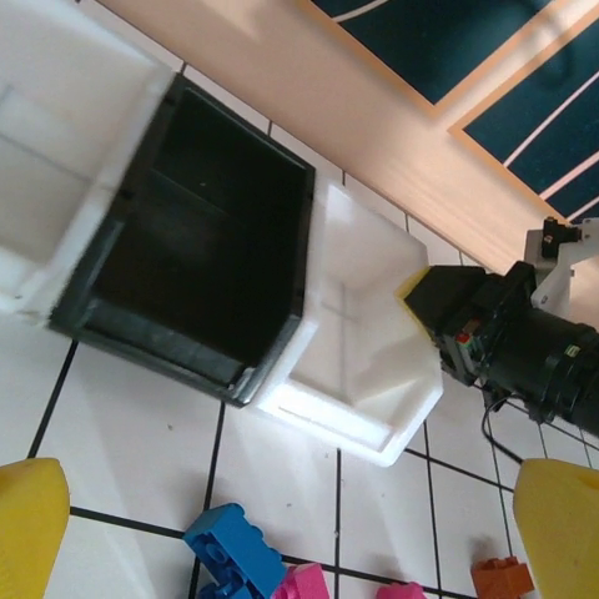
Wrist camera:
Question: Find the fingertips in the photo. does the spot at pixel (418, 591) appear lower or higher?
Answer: Lower

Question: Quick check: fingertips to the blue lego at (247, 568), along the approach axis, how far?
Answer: ~9.6 cm

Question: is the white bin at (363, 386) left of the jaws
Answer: No

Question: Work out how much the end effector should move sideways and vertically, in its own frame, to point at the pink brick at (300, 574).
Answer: 0.8 cm to the right, then 18.1 cm down

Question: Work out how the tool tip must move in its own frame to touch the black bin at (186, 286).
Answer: 6.7 cm to the left, then 6.6 cm down, then 23.4 cm forward

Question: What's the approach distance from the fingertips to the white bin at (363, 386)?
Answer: ~24.2 cm

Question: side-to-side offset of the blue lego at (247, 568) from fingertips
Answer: 2.0 cm to the left

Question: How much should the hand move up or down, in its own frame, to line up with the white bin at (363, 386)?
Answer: 15.3 cm down

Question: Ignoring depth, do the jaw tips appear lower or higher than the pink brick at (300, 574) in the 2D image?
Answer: Higher

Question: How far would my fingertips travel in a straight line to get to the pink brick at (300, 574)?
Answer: ~20.9 cm

